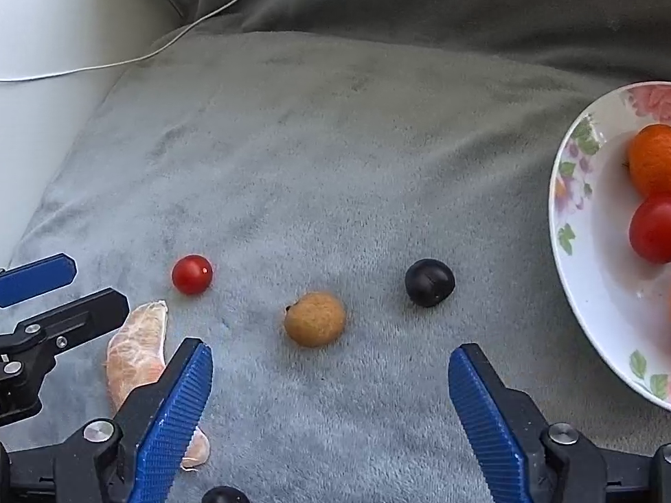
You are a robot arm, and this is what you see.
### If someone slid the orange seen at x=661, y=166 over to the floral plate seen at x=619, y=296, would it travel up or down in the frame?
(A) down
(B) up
(A) down

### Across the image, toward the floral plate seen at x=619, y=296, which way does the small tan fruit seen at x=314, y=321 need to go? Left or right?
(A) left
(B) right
(B) right

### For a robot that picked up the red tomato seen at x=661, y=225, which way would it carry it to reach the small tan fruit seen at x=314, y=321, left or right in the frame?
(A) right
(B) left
(B) left

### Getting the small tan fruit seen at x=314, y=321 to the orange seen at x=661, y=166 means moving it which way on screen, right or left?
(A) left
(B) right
(B) right

